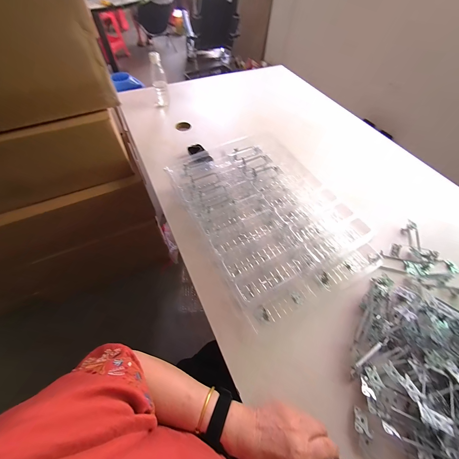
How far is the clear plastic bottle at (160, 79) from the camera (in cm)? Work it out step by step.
Edges: (154, 51), (164, 107)
Real span ≈ 23.0 cm
Span in the image = √((164 - 154)² + (107 - 51)²) = 57 px
Focal length ≈ 210 px
Distance = focal length × real span / span in the image = 210 × 23.0 / 57 = 84.7 cm
